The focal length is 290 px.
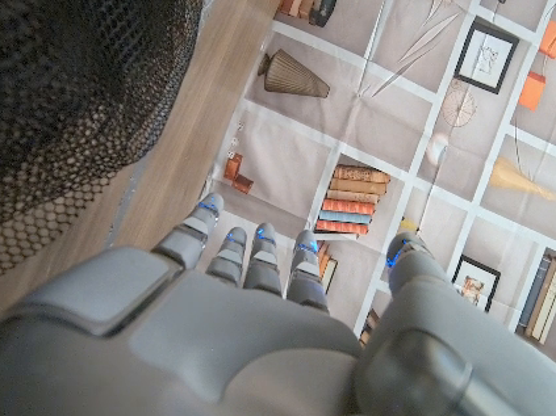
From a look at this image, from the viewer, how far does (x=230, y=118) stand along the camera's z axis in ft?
1.775

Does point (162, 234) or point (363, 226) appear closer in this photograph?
point (162, 234)

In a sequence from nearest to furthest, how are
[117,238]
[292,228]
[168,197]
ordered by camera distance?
[117,238] < [168,197] < [292,228]

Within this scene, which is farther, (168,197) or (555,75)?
(555,75)

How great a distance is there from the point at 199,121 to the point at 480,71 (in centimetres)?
54.4

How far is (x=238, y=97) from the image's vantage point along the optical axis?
20.98 inches

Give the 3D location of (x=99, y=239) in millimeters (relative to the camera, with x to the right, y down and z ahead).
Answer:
(-154, 26, 253)

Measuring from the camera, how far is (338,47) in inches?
22.03

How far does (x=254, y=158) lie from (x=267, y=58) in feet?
0.564

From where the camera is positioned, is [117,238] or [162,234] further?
[162,234]

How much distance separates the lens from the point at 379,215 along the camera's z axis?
0.561m

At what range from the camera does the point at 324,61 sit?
558mm

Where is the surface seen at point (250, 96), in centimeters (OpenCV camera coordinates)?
(-5.1, -19.0, 55.1)

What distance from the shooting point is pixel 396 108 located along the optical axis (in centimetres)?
56.3

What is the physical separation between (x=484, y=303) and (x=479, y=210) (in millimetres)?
175

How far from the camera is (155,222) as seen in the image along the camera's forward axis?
0.373 meters

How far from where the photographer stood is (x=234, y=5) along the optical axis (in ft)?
1.161

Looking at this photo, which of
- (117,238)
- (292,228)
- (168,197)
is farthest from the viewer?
(292,228)

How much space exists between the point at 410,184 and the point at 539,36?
0.366m

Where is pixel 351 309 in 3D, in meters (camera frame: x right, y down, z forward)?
(0.144, 0.184, 0.561)

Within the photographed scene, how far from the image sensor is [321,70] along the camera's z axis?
55.7 centimetres

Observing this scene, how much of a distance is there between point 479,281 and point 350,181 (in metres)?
0.323

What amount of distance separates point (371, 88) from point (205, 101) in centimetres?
33.3
